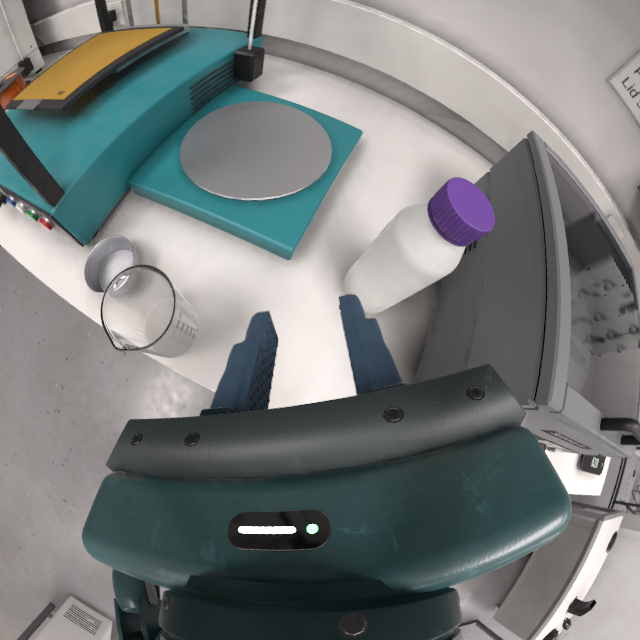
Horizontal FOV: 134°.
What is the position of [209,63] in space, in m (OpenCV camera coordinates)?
(-0.162, -0.376, 0.252)

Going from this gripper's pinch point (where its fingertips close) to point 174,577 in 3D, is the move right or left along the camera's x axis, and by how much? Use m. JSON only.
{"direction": "left", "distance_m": 0.020}

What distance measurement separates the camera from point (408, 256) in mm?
194

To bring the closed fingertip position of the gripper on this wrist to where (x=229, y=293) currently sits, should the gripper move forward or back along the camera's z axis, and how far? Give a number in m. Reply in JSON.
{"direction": "forward", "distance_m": 0.143}

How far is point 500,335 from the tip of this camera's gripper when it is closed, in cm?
16.7

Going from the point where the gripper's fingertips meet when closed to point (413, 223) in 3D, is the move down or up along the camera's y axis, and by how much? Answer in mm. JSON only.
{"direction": "up", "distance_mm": 70}

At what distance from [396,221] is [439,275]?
5.4 centimetres

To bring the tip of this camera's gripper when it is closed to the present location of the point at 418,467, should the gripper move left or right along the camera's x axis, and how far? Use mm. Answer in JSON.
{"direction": "right", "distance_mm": 26}

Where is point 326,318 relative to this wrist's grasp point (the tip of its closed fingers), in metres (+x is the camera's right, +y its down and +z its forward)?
(0.015, -0.001, 0.162)

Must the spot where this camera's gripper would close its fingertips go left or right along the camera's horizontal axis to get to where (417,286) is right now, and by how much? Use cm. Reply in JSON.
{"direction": "right", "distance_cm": 9.1}

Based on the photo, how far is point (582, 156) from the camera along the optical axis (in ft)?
1.032

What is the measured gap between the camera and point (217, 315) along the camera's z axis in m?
0.288

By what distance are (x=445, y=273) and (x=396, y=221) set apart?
5.6 cm

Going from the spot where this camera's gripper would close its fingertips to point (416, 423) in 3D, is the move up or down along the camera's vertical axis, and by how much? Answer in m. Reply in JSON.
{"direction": "down", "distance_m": 0.023}

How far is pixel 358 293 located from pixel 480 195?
0.541 ft

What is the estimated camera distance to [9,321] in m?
0.810

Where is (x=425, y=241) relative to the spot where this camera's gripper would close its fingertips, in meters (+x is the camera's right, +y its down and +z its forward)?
(0.082, -0.055, 0.027)

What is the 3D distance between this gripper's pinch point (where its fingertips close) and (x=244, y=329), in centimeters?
15.9

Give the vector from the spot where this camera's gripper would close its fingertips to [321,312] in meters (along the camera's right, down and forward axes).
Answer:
(0.009, -0.008, 0.162)

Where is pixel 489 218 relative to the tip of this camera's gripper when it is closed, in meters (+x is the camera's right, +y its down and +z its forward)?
(0.122, -0.068, 0.000)
